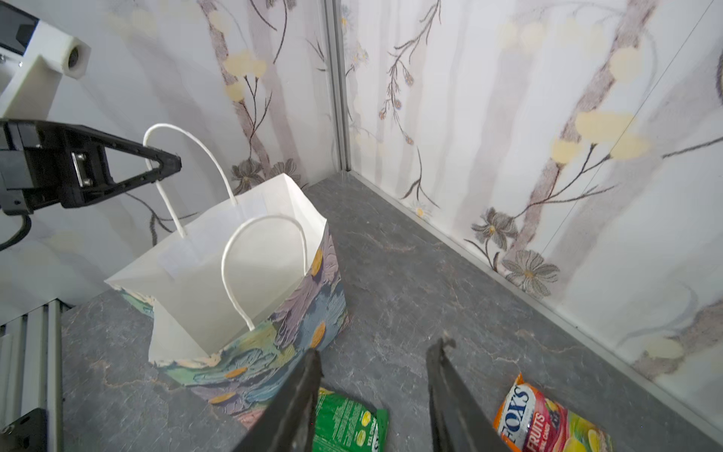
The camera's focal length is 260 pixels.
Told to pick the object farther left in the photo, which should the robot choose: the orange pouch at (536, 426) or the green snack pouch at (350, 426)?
The green snack pouch

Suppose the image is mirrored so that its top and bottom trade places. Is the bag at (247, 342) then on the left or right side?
Left

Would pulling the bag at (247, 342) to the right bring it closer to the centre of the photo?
Yes

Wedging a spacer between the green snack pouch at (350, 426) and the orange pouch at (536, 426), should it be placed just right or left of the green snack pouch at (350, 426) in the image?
Right

